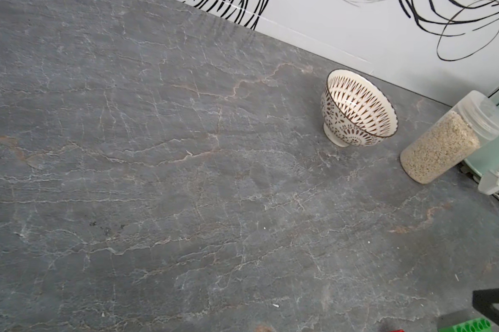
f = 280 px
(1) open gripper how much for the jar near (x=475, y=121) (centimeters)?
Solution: 6.1 centimeters
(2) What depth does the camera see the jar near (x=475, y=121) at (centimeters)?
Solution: 36.2 centimeters
